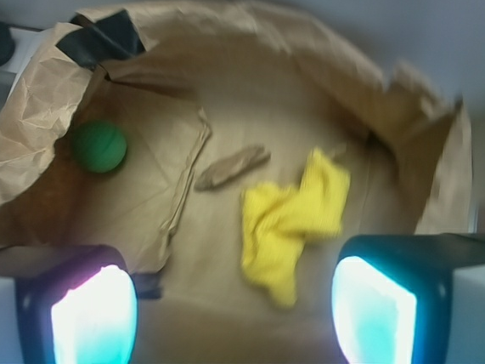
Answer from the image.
Query: Is the green ball more than 2 inches in width? Yes or no?
Result: No
Query: How far does the green ball lie from the point of view of this shot?
Result: 8.4 inches
